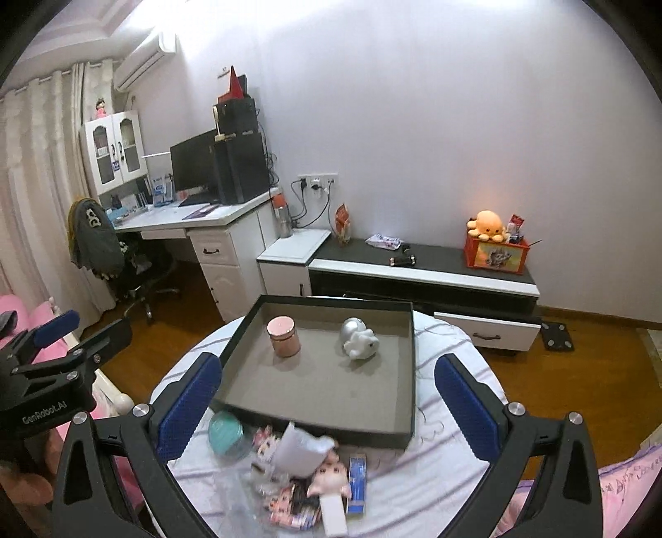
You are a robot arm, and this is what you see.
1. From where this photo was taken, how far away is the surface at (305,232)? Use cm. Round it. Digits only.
155
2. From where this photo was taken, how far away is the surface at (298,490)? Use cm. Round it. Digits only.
21
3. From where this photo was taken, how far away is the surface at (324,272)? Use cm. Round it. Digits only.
127
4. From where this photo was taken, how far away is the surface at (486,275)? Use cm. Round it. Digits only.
106
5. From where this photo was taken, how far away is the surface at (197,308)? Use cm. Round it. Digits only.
173
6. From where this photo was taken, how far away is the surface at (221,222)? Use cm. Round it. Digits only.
110
